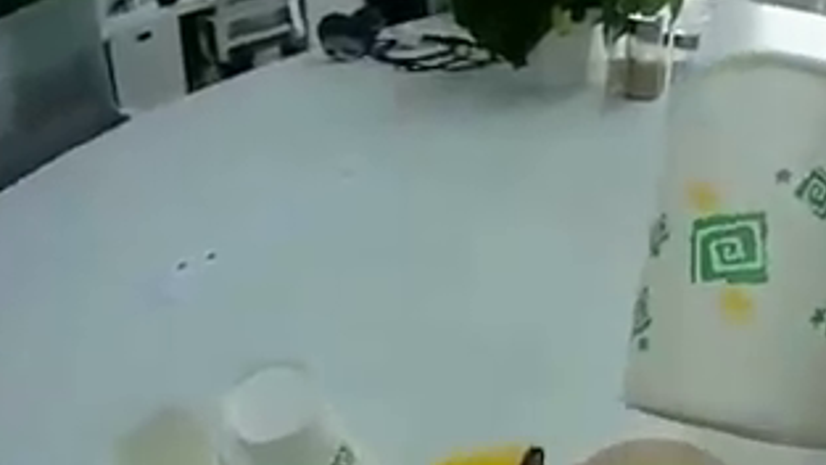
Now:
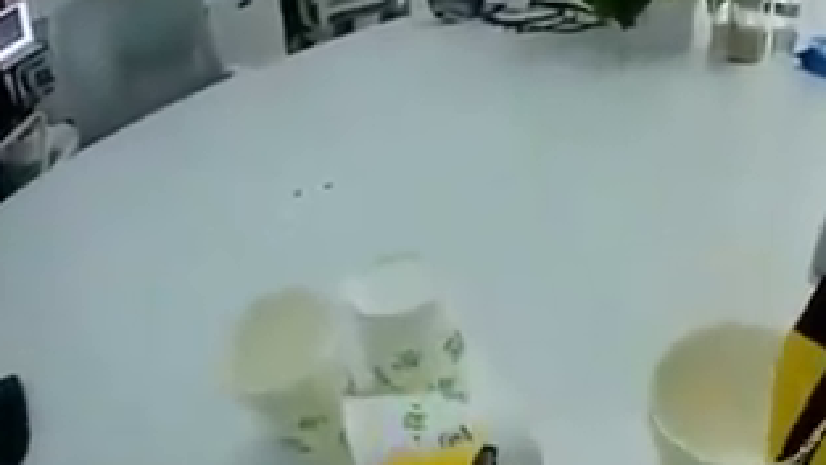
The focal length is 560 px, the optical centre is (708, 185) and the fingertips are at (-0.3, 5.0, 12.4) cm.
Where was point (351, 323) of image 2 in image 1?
[236, 448]
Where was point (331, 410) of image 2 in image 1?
out of view
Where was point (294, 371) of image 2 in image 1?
out of view
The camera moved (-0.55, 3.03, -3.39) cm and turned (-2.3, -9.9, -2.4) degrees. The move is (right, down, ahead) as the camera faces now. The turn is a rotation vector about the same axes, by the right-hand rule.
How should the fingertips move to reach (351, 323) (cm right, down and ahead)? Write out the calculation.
In image 1: (236, 448)
Lens distortion: too large to triangulate
Estimated depth: about 22.7 cm
Right of the camera: about -17.4 cm
Down from the camera: about 6.7 cm
Offset = (right, down, depth) - fingertips = (-17.4, 6.7, 22.7) - (-0.3, 5.0, 12.4) = (-17.1, 1.7, 10.3) cm
Between the fingers? no
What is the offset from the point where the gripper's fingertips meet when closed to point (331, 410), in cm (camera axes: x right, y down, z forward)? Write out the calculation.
In image 1: out of view, so can't triangulate
Estimated depth: about 20.0 cm
Right of the camera: about -17.5 cm
Down from the camera: about 10.4 cm
Offset = (right, down, depth) - fingertips = (-17.5, 10.4, 20.0) - (-0.3, 5.0, 12.4) = (-17.2, 5.4, 7.6) cm
Between the fingers? no
